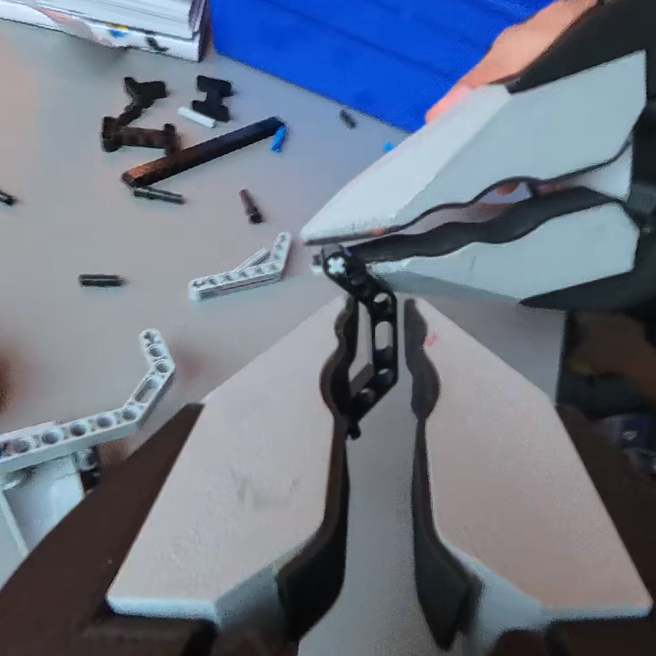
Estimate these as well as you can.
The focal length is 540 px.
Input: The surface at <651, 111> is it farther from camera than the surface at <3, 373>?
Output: No.
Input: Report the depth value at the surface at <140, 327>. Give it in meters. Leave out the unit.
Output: 0.249
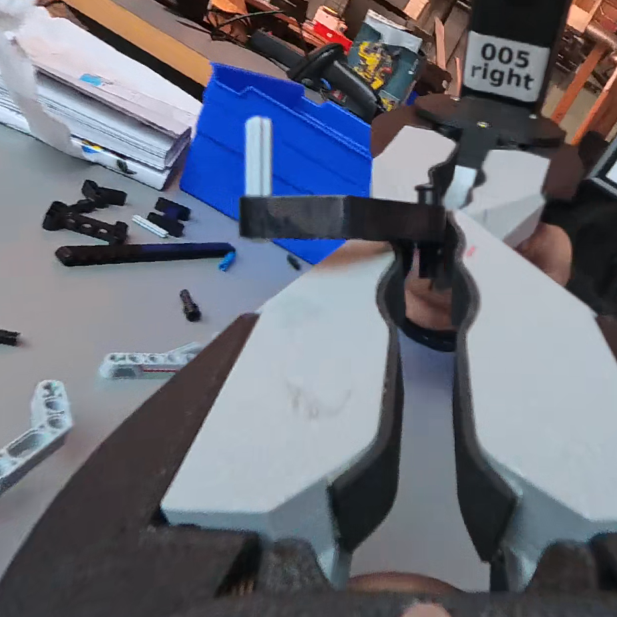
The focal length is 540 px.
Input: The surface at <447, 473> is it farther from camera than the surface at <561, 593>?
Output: Yes.
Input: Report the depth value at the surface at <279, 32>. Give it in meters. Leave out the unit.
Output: 3.656
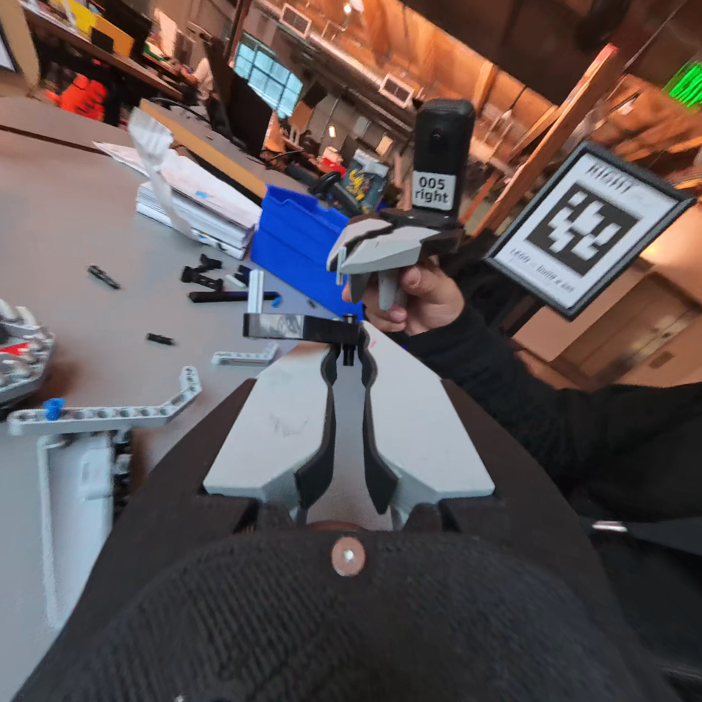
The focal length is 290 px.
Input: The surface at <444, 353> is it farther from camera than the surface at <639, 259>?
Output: No.
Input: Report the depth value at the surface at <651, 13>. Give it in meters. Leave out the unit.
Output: 2.457
